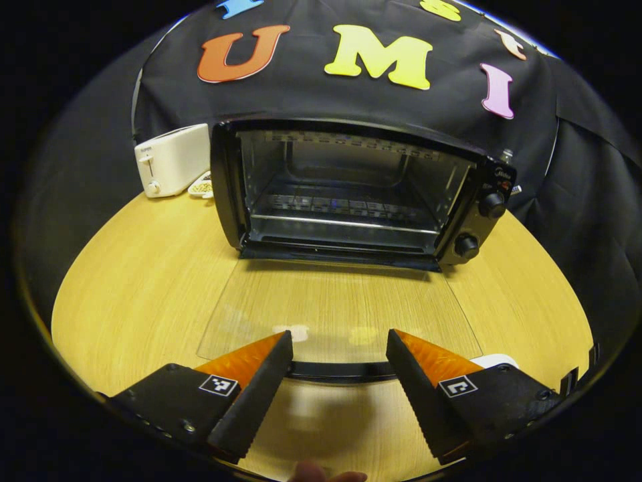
Find the depth of the spot at pixel (x=489, y=186). Measure in centimeters.
Answer: 16.9 cm.
Order the spot at pixel (x=508, y=330) and the spot at pixel (x=190, y=129) by distance to the camera: which is closest?
Answer: The spot at pixel (x=508, y=330).
So how far away from us is the spot at pixel (x=358, y=126) in this picture, in centimeters?
Answer: 15.3 cm.
Compare the spot at pixel (x=244, y=167) with the spot at pixel (x=357, y=274): which one is closer to the camera?
Answer: The spot at pixel (x=244, y=167).
Is the spot at pixel (x=171, y=306) more than 29 cm from where the picture was taken? Write 1 for yes and 0 for no.
Answer: 0
Distance, the spot at pixel (x=171, y=306) to the spot at pixel (x=358, y=126), in centimeters?
Answer: 29.5 cm.
